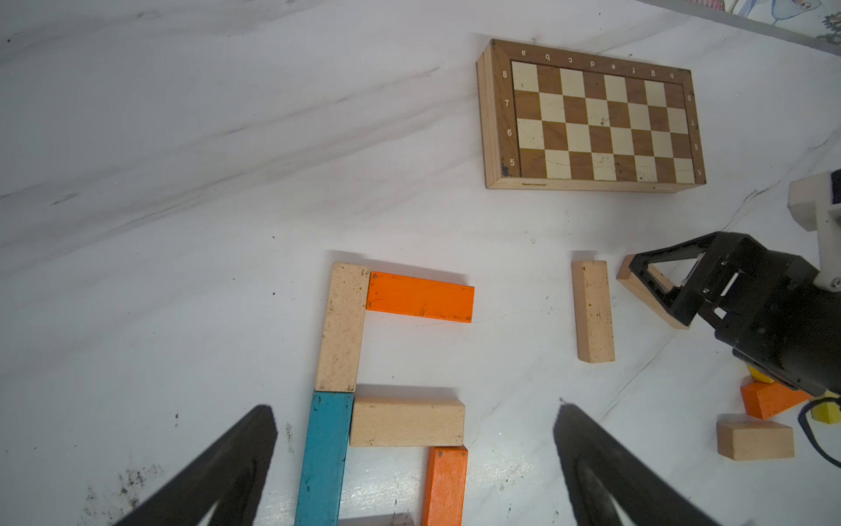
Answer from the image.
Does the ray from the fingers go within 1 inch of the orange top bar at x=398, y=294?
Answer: no
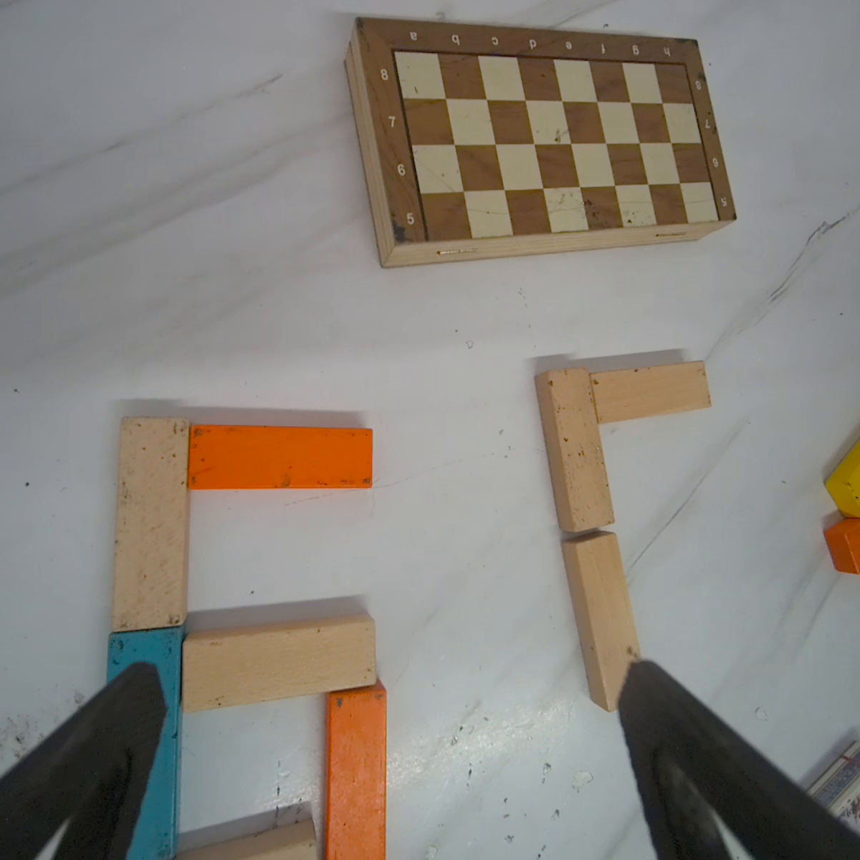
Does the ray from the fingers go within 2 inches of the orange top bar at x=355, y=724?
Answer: no
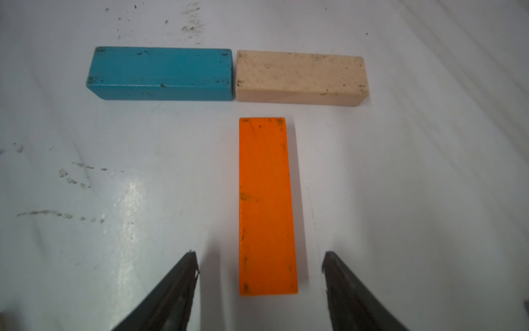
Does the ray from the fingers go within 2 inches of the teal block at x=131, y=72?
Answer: no
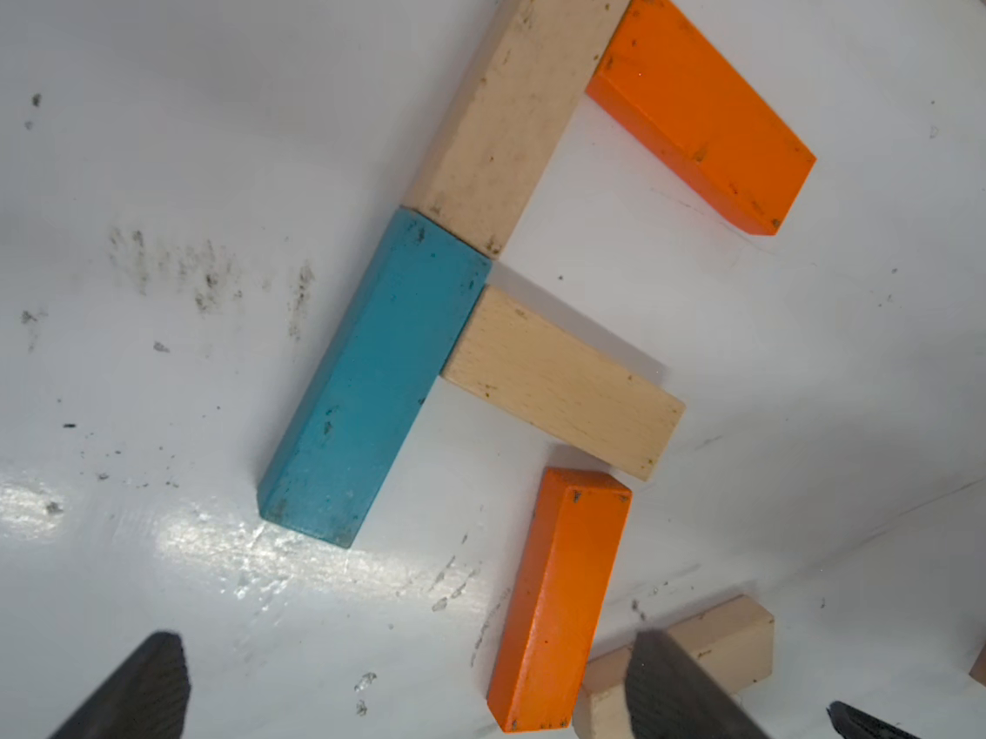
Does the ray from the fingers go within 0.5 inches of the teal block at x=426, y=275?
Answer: no
